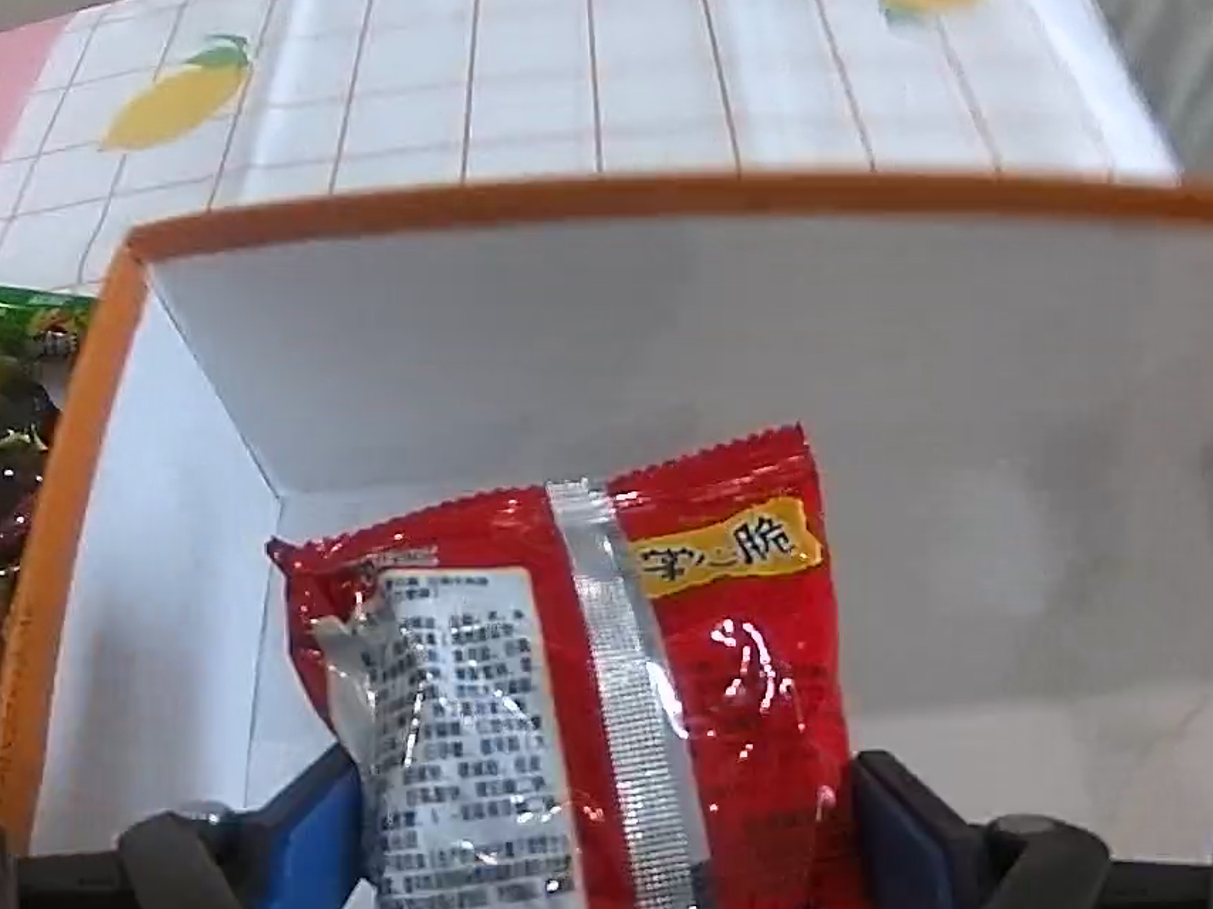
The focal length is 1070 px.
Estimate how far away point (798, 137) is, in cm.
37.4
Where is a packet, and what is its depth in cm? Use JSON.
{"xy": [581, 696], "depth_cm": 12.0}
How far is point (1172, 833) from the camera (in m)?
0.25
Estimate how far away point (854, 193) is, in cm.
20.5
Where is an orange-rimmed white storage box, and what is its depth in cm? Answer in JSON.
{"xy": [1189, 536], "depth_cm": 28.4}
